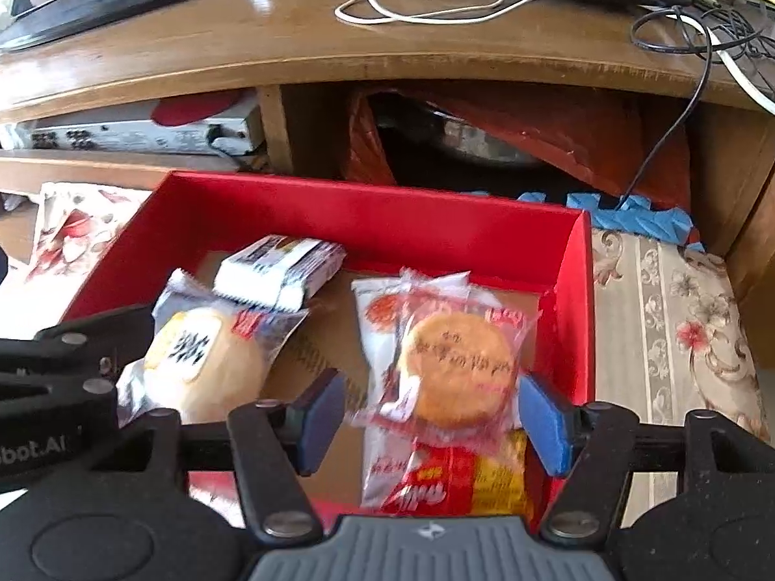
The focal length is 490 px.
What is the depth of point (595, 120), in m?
0.39
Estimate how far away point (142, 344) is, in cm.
13.5
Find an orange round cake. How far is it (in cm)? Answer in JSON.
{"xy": [459, 370], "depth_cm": 20.2}
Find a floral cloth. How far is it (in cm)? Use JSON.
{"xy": [673, 336], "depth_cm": 28.2}
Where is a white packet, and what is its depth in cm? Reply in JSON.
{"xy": [279, 271], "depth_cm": 26.5}
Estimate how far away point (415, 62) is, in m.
0.28
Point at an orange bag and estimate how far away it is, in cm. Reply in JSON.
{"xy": [556, 136], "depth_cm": 37.5}
